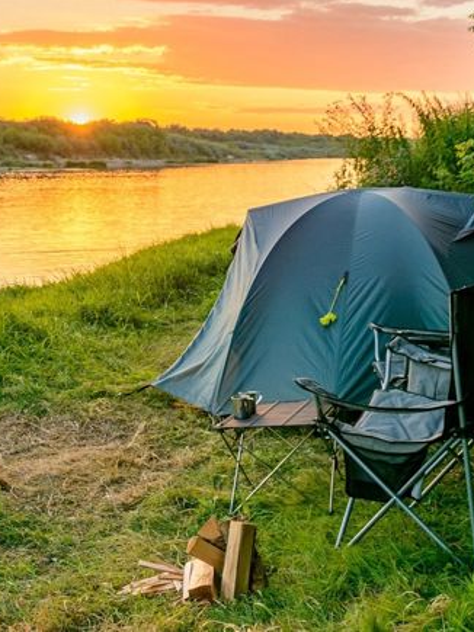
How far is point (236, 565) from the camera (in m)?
3.338
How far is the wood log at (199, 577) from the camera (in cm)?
336.1
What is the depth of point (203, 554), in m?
3.479
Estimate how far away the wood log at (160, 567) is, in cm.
366.6
